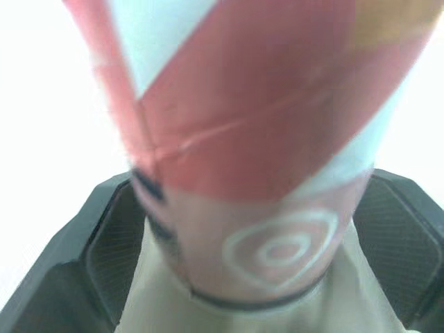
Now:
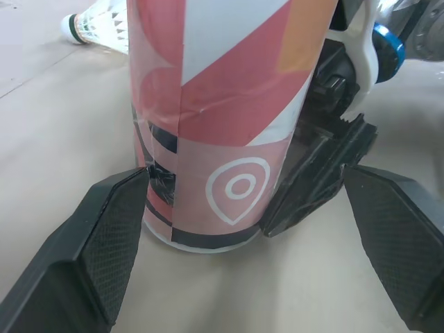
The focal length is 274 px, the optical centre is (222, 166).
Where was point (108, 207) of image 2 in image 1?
on the gripper
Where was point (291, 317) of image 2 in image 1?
out of view
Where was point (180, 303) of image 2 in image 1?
out of view
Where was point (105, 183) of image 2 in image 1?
on the gripper
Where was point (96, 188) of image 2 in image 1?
on the gripper
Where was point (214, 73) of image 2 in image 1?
moved
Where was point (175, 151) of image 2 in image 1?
moved
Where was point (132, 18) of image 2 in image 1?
moved
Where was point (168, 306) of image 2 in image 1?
out of view
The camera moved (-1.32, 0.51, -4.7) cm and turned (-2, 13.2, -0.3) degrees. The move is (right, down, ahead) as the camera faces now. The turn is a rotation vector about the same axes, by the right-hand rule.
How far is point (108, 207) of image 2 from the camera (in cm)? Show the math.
Same point in image 1: it moves with the camera, so can't triangulate
Depth by eye ≈ 6.7 cm
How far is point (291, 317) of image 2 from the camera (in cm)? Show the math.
Same point in image 1: out of view, so can't triangulate
Depth by eye ≈ 11.9 cm
